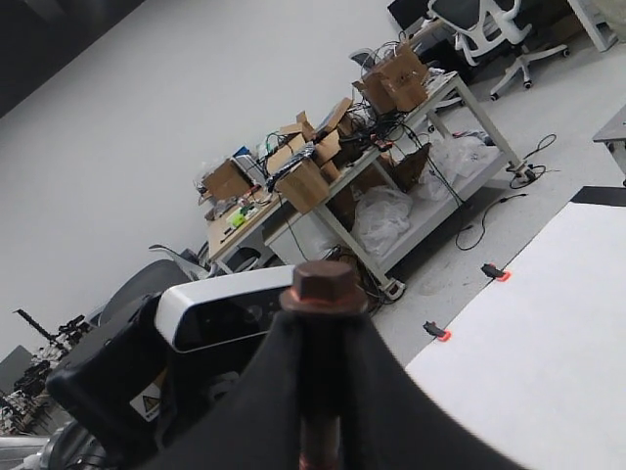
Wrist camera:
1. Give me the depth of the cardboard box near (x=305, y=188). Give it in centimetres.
Approx. 244.7 centimetres
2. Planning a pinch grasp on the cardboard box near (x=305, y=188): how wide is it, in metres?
Approx. 0.221 metres
